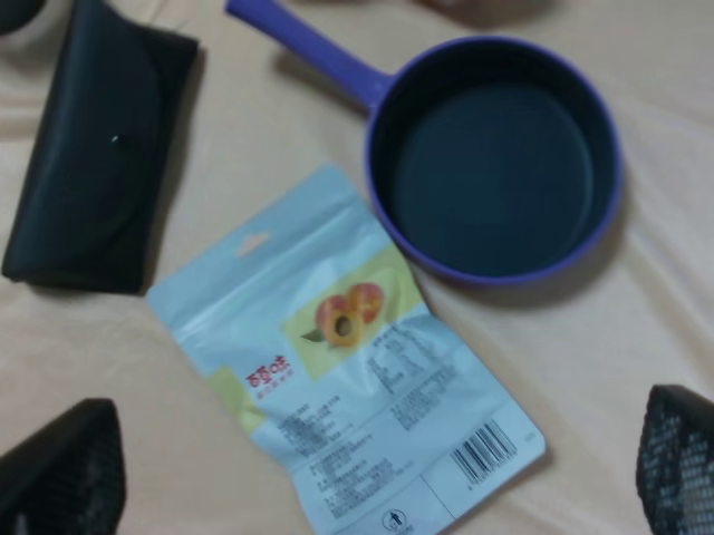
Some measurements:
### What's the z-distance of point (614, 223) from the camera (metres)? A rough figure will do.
0.42 metres.

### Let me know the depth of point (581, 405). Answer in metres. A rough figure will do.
0.40 metres.

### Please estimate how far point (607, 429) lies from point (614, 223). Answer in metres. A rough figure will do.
0.12 metres.

